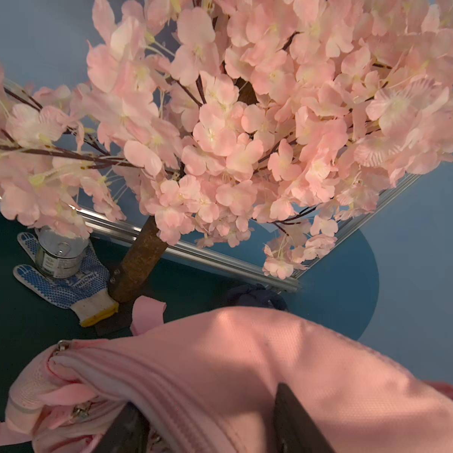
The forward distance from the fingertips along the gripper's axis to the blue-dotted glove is twenty-eight centimetres.
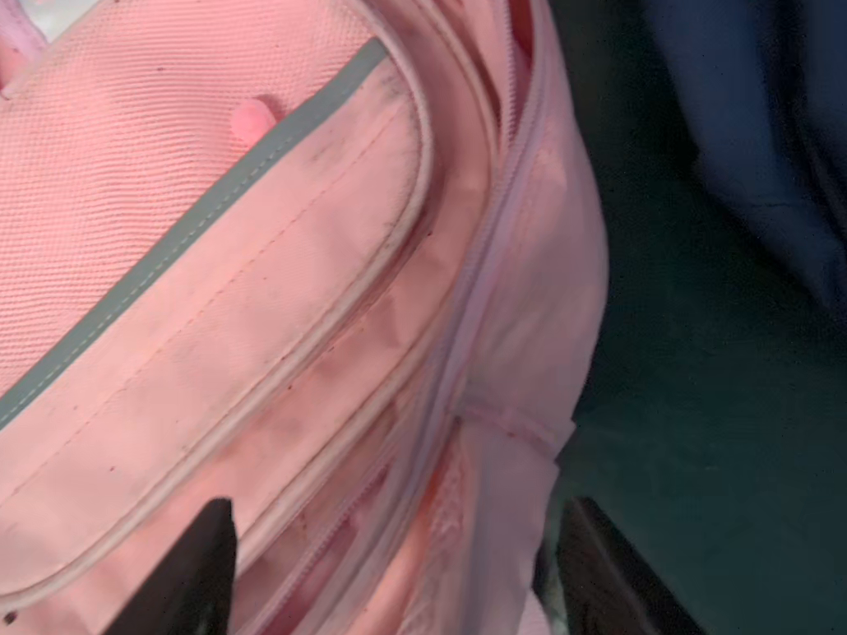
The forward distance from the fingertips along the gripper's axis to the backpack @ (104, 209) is nine centimetres.
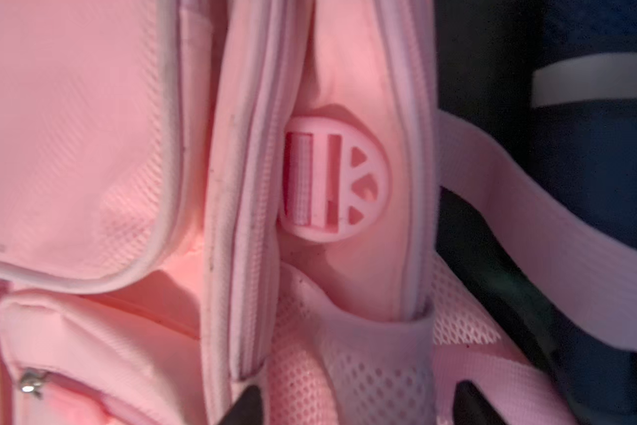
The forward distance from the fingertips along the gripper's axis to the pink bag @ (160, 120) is three centimetres.
